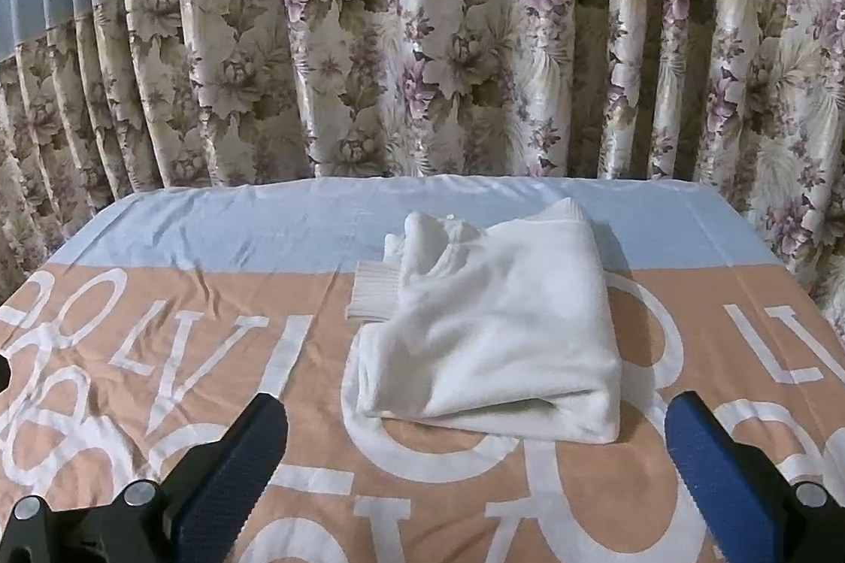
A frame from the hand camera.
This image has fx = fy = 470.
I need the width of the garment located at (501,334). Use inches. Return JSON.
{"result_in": 7.5}

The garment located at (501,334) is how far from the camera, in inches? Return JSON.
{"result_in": 12.6}

